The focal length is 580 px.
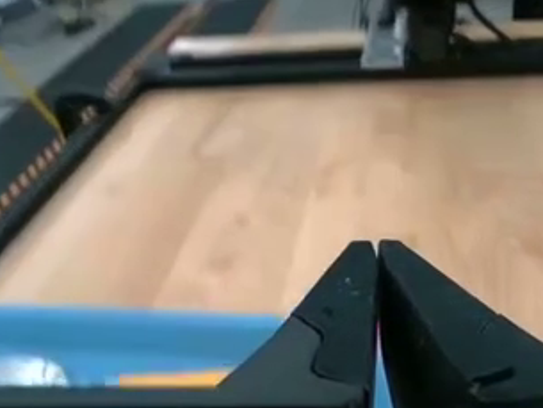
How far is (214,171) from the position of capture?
1.874ft

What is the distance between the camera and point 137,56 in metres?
3.341

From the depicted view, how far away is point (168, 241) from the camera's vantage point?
49.1 cm

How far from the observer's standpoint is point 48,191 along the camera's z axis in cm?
57.4

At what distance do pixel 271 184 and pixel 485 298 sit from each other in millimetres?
227

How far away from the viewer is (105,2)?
14.446ft

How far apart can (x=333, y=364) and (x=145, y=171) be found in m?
0.547

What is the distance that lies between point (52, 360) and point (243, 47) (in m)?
0.525

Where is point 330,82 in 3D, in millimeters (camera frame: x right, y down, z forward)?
(73, -148, 698)

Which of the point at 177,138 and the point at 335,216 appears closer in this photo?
the point at 335,216

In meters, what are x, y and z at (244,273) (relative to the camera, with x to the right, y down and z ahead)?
(-0.019, 0.052, 0.444)

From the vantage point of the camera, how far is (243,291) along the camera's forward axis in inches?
16.86

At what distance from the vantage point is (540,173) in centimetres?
48.5

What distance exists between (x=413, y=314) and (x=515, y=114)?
555 mm

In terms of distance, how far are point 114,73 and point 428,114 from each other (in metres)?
2.812

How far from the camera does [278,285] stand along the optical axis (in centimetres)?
42.7

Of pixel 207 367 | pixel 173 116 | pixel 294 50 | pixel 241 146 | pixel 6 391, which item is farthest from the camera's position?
pixel 294 50

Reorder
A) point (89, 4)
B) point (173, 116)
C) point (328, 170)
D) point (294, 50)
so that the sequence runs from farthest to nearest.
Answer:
point (89, 4), point (294, 50), point (173, 116), point (328, 170)

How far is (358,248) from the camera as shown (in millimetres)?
103

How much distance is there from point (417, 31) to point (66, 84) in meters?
2.822

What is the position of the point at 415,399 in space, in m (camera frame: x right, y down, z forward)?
(0.020, 0.027, 0.079)

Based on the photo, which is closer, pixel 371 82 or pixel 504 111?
pixel 504 111

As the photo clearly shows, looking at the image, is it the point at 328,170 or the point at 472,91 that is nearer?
the point at 328,170
